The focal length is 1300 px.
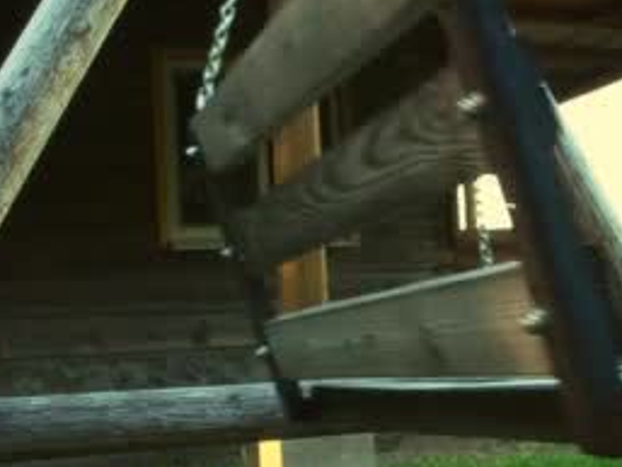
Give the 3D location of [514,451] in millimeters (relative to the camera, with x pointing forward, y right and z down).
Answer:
(7908, 1247, 1340)

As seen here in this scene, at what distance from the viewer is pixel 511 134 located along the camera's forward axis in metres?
1.56

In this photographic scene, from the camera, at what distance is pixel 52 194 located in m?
8.93

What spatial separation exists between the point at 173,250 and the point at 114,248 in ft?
1.28

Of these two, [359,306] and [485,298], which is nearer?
[485,298]

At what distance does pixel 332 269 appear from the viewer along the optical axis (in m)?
9.43

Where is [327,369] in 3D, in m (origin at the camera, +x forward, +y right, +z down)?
(2.48, 0.03, 0.26)

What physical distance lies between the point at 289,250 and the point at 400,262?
704cm

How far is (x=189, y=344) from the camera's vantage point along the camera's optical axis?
9045 mm

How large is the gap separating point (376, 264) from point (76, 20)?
6.74 m

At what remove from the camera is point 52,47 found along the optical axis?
2946 mm

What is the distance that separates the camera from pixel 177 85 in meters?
9.36

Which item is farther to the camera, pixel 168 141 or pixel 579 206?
pixel 168 141

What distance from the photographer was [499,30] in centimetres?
159

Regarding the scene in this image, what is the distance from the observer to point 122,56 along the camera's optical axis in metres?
9.15

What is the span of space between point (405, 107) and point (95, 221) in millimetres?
7319

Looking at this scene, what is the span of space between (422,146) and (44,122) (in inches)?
51.6

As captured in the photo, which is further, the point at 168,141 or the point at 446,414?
the point at 168,141

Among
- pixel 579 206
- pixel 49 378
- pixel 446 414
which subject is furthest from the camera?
pixel 49 378

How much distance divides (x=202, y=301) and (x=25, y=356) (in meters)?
1.23

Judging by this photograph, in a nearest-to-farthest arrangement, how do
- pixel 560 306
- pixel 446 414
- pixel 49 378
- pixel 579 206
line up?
pixel 560 306 < pixel 446 414 < pixel 579 206 < pixel 49 378

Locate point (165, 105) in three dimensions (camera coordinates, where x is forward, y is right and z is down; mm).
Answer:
(9192, -1001, -890)

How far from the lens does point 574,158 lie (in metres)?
3.40
